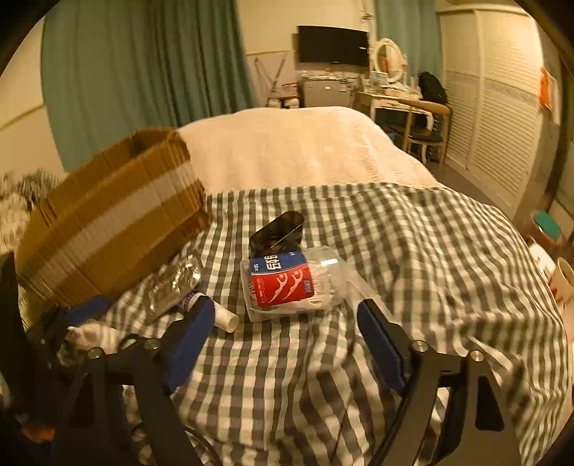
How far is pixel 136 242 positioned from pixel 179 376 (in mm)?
210

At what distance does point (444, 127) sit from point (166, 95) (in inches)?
115.50

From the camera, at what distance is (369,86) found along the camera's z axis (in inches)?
64.06

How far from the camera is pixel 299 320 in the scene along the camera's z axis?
0.655ft

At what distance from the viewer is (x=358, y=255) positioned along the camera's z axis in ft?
0.775

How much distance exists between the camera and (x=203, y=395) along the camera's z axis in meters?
0.144

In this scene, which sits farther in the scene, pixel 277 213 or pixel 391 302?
pixel 277 213

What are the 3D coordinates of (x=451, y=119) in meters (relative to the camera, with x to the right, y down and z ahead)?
(1.858, -1.363, 1.698)

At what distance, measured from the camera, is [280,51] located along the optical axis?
157.6 centimetres

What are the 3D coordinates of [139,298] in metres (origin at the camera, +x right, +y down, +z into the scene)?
(-0.186, 0.074, 0.227)

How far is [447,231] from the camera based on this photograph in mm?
223

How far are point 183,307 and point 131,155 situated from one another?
309 millimetres

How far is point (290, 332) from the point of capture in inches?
7.55

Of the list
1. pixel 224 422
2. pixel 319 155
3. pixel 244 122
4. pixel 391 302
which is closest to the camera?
pixel 224 422

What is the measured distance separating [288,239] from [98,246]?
21.3cm

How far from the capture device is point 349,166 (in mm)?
393
